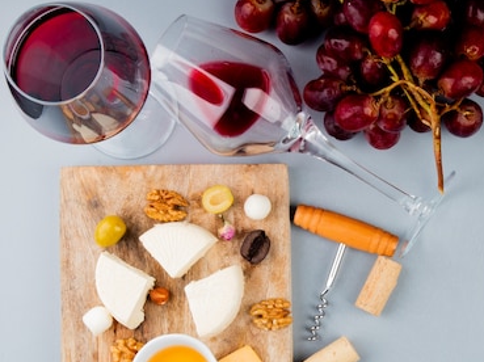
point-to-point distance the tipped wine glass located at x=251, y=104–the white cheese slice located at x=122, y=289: 0.159 meters.
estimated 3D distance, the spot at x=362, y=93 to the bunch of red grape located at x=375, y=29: 0.054 meters.
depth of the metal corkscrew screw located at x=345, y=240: 0.856 meters.
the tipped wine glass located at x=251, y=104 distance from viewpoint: 0.774 meters.
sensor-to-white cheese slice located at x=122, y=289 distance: 0.834 meters.
